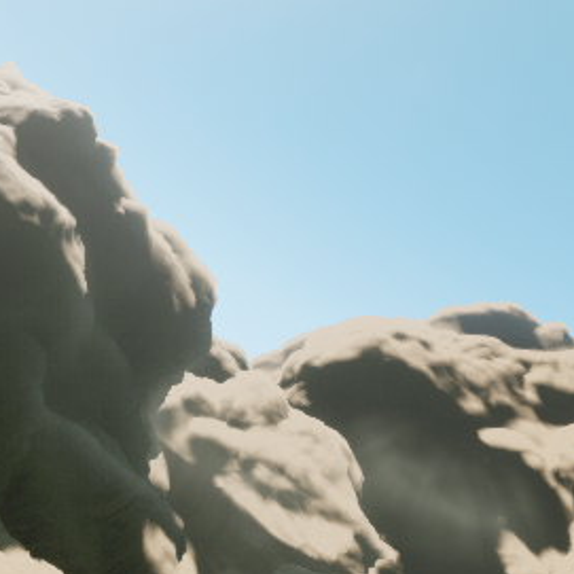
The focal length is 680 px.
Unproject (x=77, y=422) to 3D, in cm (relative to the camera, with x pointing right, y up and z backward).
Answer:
(-1608, -998, -5373)

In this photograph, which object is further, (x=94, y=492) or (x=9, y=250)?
(x=94, y=492)

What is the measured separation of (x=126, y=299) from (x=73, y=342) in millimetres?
13177

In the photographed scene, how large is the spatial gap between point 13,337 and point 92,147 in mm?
25020

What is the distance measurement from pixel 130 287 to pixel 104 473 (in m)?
20.8

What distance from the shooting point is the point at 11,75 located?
74814mm

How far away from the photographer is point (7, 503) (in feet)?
137

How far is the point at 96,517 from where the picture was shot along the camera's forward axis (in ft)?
155

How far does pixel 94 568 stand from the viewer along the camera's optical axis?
1743 inches

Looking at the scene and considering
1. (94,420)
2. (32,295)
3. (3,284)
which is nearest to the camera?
(3,284)

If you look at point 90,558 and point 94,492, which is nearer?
point 90,558

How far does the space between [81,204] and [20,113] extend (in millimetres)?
8933

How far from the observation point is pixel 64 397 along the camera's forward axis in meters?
54.4

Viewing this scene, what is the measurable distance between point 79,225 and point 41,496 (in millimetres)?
22256

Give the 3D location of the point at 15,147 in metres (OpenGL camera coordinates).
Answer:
(-20.29, 10.76, -50.08)

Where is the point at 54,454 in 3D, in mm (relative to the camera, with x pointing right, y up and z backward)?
(-15124, -10496, -45729)

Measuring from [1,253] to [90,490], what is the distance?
56.6 ft

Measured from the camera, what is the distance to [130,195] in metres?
68.2

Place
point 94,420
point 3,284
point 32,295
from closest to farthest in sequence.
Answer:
point 3,284 < point 32,295 < point 94,420

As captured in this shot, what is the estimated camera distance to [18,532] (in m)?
41.0

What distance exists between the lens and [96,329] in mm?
57823

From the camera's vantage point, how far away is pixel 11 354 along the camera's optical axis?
43234mm
